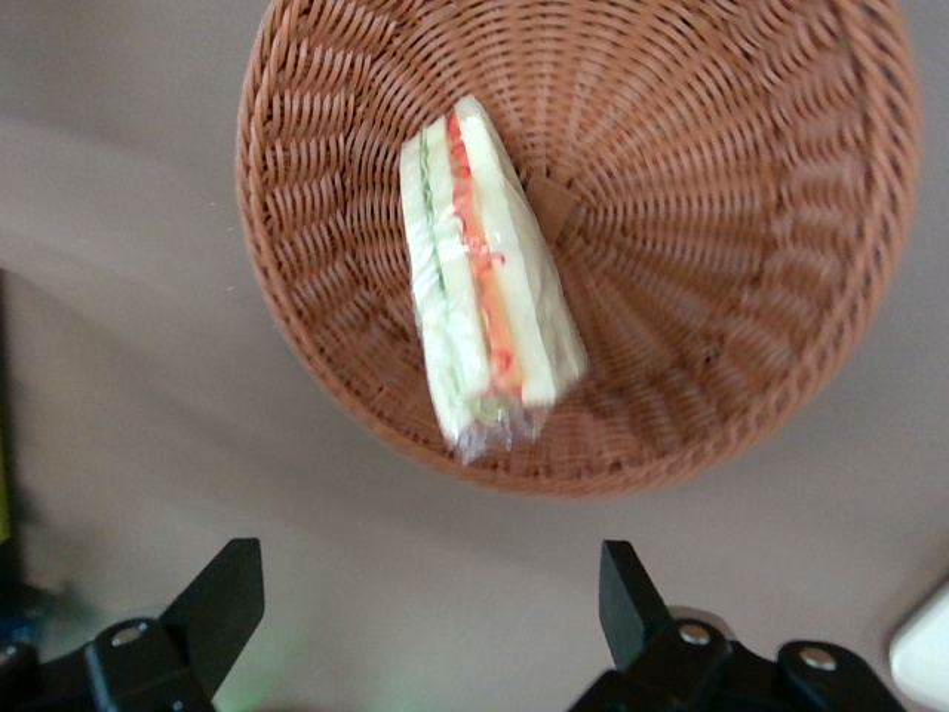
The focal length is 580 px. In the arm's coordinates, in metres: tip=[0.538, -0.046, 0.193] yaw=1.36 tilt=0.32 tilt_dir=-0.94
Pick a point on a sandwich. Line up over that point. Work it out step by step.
Sandwich: at (481, 298)
Spot straight below the gripper: (481, 436)
Error right in the picture ~ -0.004 m
Error up in the picture ~ 0.047 m
Picture right, in the arm's axes = (cos(yaw), sin(yaw)) = (cos(1.36), sin(1.36)) = (0.209, 0.978)
Picture up, in the arm's axes = (-sin(yaw), cos(yaw)) = (-0.978, 0.209)
Move = error right * picture right + error up * picture up = -0.004 * (0.209, 0.978) + 0.047 * (-0.978, 0.209) = (-0.047, 0.006) m
Target = tip + move = (0.538, -0.046) + (-0.047, 0.006) = (0.491, -0.040) m
Length of the move = sqrt((-0.047)**2 + 0.006**2) = 0.047 m
Already lined up (within 0.02 m)? 0.047 >= 0.02, so no
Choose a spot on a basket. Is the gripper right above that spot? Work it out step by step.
Basket: at (712, 221)
Spot straight below the gripper: (481, 436)
Error right in the picture ~ 0.092 m
Error up in the picture ~ 0.065 m
Picture right, in the arm's axes = (cos(yaw), sin(yaw)) = (cos(1.36), sin(1.36)) = (0.209, 0.978)
Picture up, in the arm's axes = (-sin(yaw), cos(yaw)) = (-0.978, 0.209)
Move = error right * picture right + error up * picture up = 0.092 * (0.209, 0.978) + 0.065 * (-0.978, 0.209) = (-0.044, 0.104) m
Target = tip + move = (0.538, -0.046) + (-0.044, 0.104) = (0.494, 0.058) m
Length of the move = sqrt((-0.044)**2 + 0.104**2) = 0.113 m
Lined up (within 0.02 m)? 0.113 >= 0.02, so no
